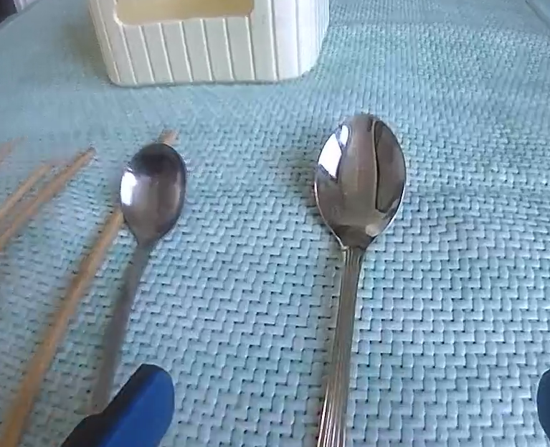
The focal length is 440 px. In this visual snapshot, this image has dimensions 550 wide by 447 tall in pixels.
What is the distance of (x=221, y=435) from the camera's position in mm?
135

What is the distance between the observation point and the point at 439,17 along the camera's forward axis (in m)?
0.351

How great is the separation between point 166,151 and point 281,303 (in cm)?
9.0

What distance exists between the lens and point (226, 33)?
25.9cm

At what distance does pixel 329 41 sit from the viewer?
0.321 metres

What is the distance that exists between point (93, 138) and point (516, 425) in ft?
0.888

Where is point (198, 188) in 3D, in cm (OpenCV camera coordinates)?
(-3.9, -1.8, 22.1)

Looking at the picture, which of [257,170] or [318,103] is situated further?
[318,103]

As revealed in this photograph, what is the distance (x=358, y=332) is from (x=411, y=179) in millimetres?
90

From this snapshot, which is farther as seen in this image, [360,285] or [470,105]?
[470,105]

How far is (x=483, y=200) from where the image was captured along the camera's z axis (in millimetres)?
190

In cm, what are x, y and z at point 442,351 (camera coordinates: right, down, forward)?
(5.9, 4.7, 14.6)

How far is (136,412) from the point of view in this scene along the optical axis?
3.62 inches

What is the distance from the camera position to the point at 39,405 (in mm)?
146

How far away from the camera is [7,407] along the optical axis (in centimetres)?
14.5

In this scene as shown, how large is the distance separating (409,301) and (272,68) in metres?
0.178

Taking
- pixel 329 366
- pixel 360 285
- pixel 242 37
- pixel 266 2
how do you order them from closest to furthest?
pixel 329 366
pixel 360 285
pixel 266 2
pixel 242 37
